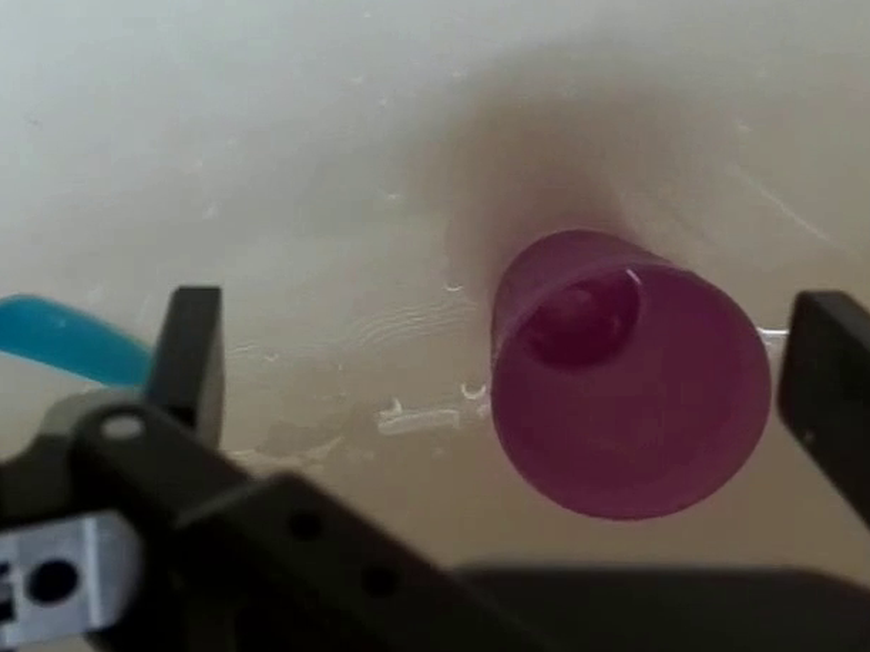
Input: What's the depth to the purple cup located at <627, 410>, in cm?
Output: 34.2 cm
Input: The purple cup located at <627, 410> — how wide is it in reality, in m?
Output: 0.085 m
